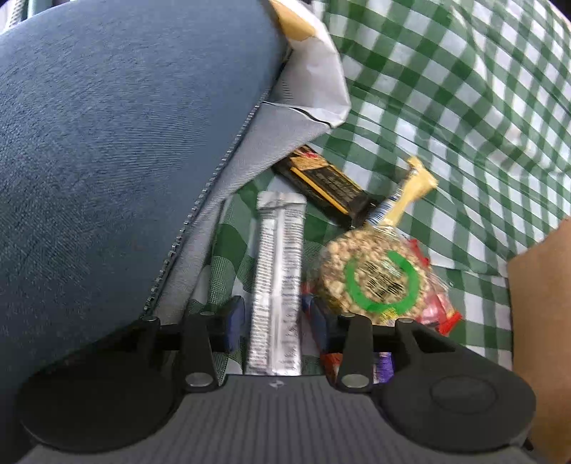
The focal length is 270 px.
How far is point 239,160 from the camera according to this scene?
205mm

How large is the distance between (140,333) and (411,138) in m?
0.39

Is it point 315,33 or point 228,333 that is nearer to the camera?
point 228,333

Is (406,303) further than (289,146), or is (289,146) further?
(289,146)

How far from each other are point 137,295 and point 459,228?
31.9cm

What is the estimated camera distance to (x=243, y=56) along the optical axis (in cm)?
15.7

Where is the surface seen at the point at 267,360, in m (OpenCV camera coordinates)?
(-0.007, 0.073, 0.147)

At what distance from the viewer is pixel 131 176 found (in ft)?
0.28

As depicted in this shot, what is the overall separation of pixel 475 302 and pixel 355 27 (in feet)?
1.20

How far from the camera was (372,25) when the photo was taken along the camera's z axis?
24.9 centimetres

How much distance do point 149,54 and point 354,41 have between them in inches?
12.31

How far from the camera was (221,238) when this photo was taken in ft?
0.54

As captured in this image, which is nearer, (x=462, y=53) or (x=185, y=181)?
(x=185, y=181)

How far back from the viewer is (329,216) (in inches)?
8.81

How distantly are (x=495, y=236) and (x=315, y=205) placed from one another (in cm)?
27.0

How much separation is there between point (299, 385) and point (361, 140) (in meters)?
0.28

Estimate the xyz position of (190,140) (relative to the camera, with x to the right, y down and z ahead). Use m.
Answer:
(-0.046, -0.052, 0.128)

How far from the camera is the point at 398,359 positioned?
7.5 cm

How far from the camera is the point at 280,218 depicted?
20.3 cm

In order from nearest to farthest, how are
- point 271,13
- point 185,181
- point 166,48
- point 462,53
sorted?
point 166,48 < point 185,181 < point 271,13 < point 462,53

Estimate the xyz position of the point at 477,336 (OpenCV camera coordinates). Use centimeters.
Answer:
(20.0, 9.8, 19.8)

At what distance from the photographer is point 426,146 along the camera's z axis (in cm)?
33.5

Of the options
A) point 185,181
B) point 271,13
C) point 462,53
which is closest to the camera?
point 185,181
